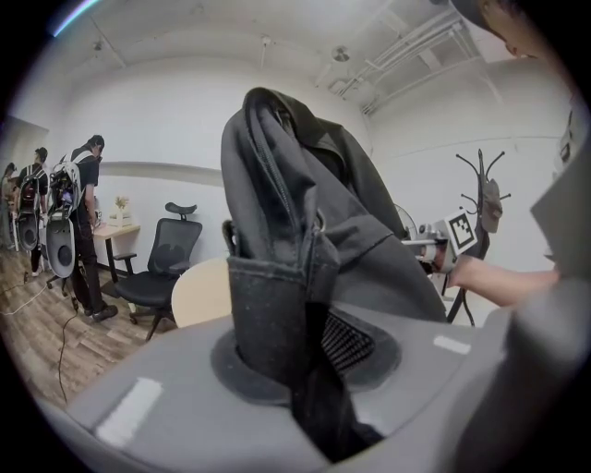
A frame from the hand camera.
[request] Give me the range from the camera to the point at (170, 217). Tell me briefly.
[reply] I'd say 1.20 meters.
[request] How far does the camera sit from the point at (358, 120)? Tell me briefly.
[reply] Somewhere near 1.66 meters.
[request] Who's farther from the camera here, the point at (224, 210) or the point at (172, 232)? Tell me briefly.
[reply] The point at (224, 210), by depth.
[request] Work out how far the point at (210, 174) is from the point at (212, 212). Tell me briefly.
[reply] About 0.44 meters apart.
